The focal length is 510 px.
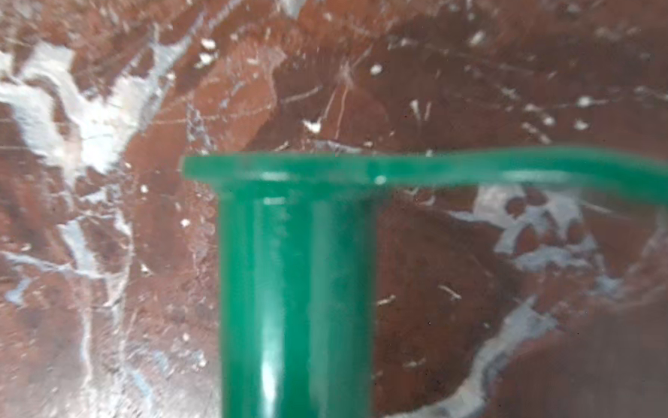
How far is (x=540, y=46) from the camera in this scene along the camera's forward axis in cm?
13.5

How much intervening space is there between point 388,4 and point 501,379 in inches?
3.77

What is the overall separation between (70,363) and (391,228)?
10.1cm

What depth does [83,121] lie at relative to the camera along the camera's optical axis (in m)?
0.14

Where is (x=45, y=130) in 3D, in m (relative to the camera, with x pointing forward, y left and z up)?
(0.142, 0.084, 0.021)

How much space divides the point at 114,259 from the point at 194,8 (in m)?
0.07

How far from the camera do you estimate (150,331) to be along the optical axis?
0.14m

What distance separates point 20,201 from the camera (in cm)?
14.2

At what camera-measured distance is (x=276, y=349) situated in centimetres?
6.6

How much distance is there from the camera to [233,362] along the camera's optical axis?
0.07 metres

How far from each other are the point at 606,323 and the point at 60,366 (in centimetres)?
15.1

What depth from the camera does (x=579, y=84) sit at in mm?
135

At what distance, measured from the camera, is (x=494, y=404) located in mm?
135

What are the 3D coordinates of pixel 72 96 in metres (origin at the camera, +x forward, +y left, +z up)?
(0.141, 0.075, 0.030)

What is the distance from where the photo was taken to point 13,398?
0.14 metres

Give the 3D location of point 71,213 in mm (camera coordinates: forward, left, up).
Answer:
(142, 77, -2)

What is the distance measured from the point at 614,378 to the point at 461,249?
4.9 cm

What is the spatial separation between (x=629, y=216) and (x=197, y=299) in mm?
114
